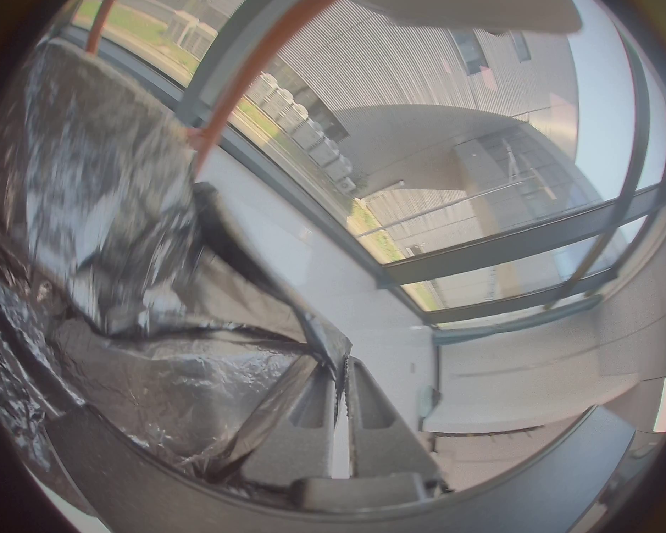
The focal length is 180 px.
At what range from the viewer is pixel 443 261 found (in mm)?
1149

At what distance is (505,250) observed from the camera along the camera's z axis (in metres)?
0.865

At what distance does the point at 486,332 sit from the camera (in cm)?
222.7

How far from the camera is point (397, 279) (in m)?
1.364

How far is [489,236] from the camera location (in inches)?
37.50

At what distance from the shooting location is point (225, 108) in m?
0.161
